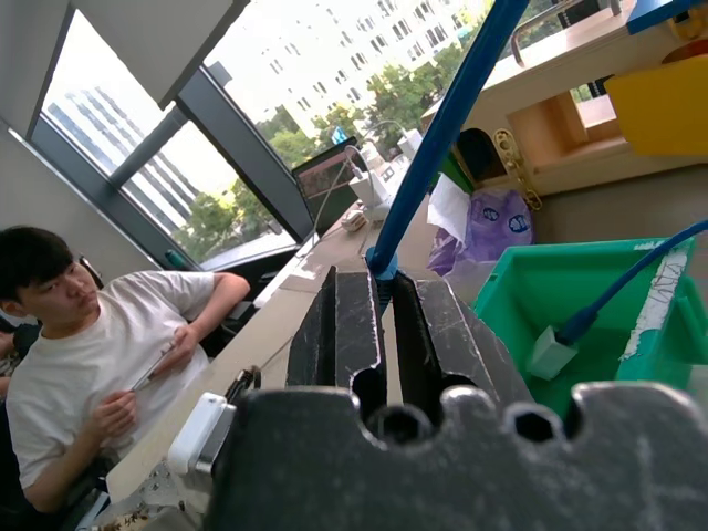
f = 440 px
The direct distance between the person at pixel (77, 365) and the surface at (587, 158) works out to 103cm.
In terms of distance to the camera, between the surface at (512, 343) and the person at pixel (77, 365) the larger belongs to the person at pixel (77, 365).
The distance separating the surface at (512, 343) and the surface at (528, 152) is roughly 25cm.
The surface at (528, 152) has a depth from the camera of 47cm.
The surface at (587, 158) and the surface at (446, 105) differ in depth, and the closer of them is the surface at (446, 105).
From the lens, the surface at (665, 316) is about 21cm away.
